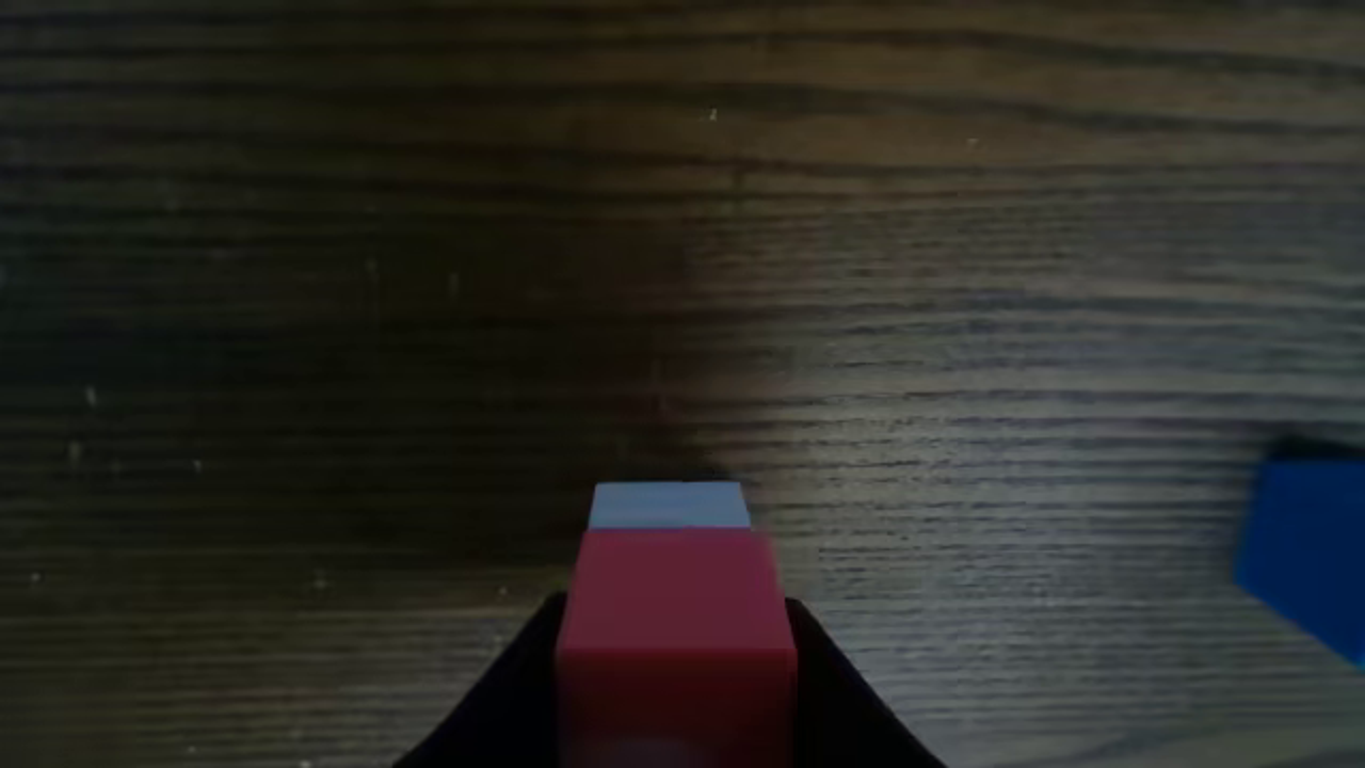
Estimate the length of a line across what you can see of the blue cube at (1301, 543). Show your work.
True size ≈ 2.9 cm
Opposite edges: (1301, 459), (1301, 626)
Size in the image = 626 - 459 = 167 px
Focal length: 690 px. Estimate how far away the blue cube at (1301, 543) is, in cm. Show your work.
Depth = focal length × true size / size in the image = 690 × 2.9 / 167 = 12.0 cm
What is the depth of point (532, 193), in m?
0.110
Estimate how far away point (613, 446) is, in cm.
12.1
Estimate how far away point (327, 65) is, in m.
0.105
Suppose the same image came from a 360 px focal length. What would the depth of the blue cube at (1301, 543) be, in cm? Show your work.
Depth = focal length × true size / size in the image = 360 × 2.9 / 167 = 6.3 cm
